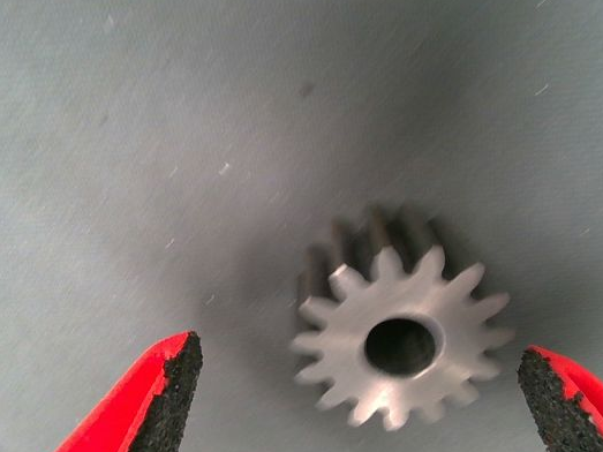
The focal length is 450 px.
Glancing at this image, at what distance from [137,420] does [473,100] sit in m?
0.085

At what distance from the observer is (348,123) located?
93 mm

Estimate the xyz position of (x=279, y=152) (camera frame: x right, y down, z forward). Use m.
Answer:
(-0.004, -0.015, 0.095)

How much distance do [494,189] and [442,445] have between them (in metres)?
0.079

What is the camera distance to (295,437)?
0.126 m

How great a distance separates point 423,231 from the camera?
93mm

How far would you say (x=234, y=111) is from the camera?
3.63 inches

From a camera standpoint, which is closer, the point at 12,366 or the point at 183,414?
the point at 183,414

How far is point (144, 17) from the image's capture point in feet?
0.282

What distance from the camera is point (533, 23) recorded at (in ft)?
0.280

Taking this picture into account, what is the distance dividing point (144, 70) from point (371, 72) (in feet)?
0.145

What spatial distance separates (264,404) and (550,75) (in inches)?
4.11

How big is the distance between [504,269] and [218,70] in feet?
0.256

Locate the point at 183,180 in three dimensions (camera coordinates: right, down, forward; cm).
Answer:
(-2.5, -1.0, 9.8)

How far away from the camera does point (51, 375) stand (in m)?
0.118

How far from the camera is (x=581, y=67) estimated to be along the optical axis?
0.088 meters

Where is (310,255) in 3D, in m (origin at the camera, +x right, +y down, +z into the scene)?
(0.002, 0.007, 0.104)

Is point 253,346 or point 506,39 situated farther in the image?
point 253,346

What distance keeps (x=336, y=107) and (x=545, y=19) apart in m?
0.043

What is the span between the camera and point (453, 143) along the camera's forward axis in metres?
0.094

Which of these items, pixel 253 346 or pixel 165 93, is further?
pixel 253 346
